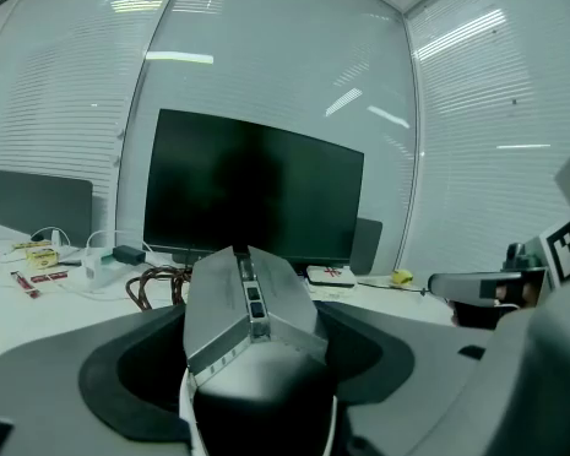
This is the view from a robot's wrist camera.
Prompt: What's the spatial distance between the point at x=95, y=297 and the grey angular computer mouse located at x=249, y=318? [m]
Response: 0.457 m.

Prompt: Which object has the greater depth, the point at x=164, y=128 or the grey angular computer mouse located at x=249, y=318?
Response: The point at x=164, y=128.

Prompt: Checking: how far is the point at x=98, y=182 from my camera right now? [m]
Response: 0.413 m.

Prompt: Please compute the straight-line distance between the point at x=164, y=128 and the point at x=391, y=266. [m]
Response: 1.105 m.

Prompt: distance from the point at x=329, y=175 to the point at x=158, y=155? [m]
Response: 0.463 m.

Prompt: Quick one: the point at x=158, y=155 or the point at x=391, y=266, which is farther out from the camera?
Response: The point at x=391, y=266.

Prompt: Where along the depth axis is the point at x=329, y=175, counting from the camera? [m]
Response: 0.532 m.

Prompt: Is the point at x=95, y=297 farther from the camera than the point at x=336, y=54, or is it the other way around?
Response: The point at x=336, y=54.

